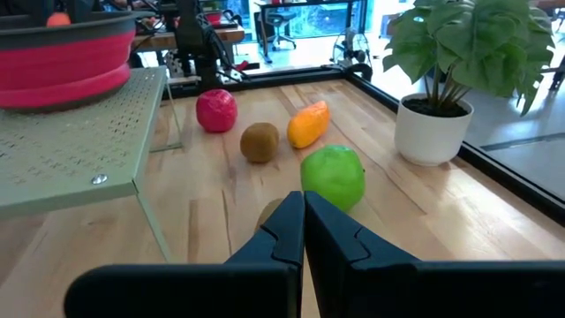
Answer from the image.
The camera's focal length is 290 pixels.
**Which is closer to the end-of-arm tool, the kiwi at x=259, y=137 or the green ball?**
It would be the green ball.

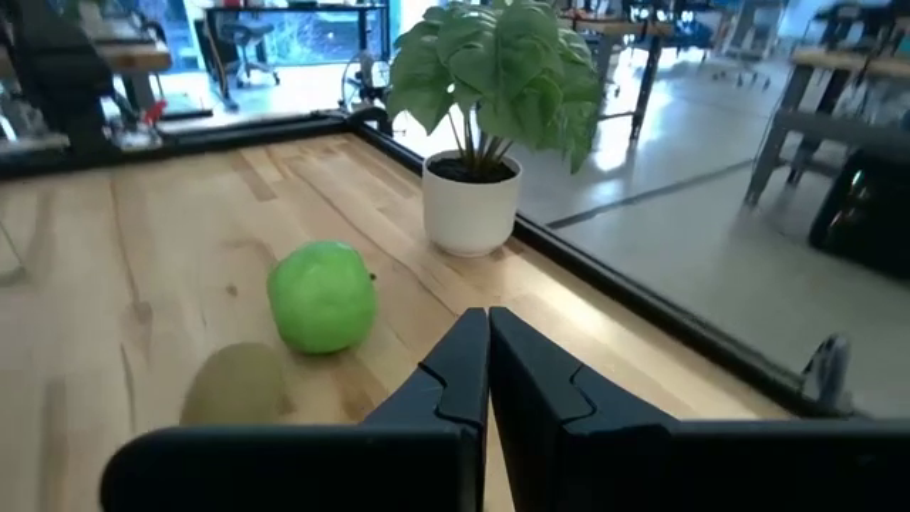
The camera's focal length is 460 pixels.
**Which is closer to the end-of-arm tool, the green ball or the potted plant at x=488, y=59?**
It would be the green ball.

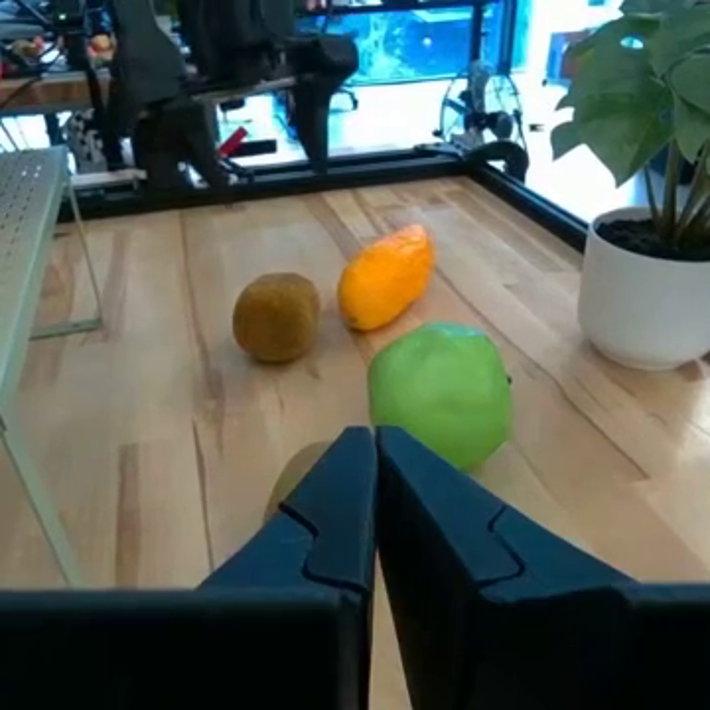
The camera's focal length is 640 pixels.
**Which is closer to the end-of-arm tool, the green ball or the small orange fruit at x=387, y=275?**
It would be the green ball.

